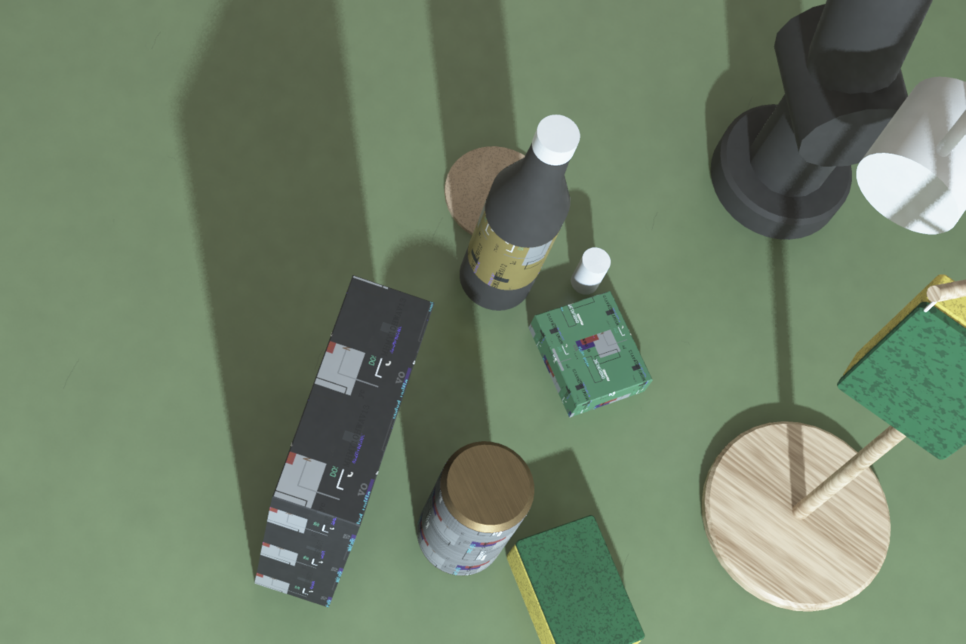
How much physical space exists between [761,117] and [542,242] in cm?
29.3

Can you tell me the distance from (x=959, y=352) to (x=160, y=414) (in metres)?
0.645

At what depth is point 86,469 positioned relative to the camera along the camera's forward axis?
3.877ft

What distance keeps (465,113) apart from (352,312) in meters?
0.372

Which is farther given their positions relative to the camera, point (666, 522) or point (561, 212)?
point (666, 522)

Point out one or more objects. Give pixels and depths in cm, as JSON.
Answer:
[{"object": "sponge", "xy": [917, 373], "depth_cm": 80.7}, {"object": "cylinder", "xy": [590, 271], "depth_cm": 127.8}]

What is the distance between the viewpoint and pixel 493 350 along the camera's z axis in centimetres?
128.0

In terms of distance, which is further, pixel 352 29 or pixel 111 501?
pixel 352 29

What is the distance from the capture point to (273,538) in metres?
1.057

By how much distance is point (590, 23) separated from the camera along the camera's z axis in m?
1.425

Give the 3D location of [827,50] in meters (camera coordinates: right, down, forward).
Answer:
(0.252, -0.198, 1.175)

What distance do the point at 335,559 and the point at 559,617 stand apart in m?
0.190

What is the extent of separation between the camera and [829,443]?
1.285 metres

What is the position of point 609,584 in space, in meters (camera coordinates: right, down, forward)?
(0.093, 0.192, 1.176)

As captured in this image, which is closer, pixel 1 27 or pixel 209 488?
pixel 209 488

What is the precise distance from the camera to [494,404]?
1.261m

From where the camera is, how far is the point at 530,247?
1.192 meters

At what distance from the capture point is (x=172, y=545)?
1171 millimetres
